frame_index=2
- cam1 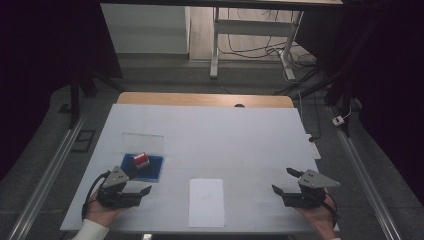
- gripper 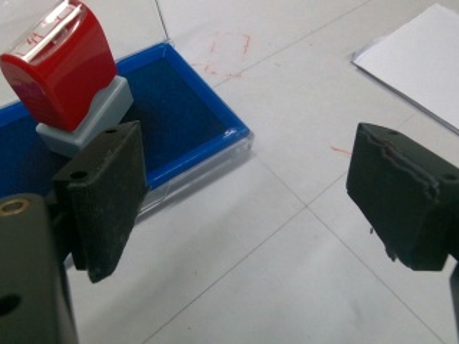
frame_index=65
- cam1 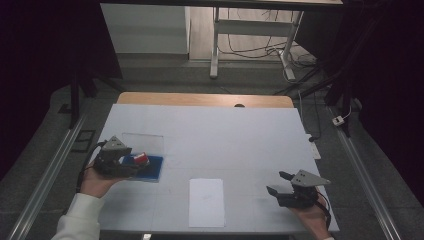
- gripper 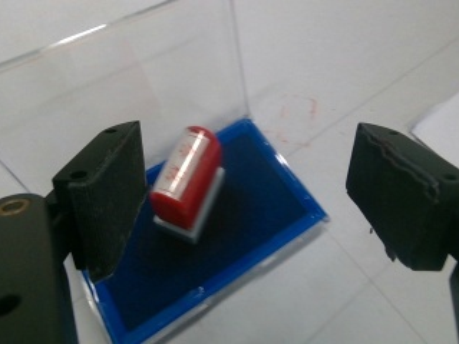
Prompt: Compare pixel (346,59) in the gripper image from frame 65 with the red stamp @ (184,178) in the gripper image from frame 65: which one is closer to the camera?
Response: the red stamp @ (184,178) in the gripper image from frame 65

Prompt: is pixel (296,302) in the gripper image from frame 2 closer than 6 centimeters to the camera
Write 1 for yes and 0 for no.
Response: 0

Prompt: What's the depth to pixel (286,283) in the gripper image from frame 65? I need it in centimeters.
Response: 18.0 centimeters

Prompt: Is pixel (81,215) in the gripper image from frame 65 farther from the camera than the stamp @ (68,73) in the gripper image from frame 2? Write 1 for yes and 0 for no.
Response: 0

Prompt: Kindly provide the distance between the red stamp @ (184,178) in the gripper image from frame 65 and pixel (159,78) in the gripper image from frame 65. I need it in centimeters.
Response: 13.4 centimeters

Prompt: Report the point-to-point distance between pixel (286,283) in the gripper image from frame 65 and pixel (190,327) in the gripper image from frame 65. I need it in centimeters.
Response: 5.9 centimeters

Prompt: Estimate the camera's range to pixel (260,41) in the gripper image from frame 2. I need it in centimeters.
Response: 21.7 centimeters

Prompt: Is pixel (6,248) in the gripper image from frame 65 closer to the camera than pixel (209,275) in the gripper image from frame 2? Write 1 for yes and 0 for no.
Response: 1

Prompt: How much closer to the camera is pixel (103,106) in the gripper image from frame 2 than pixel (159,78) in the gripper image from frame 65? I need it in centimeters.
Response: 9.8 centimeters

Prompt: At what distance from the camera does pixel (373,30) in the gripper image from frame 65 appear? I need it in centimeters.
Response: 27.2 centimeters

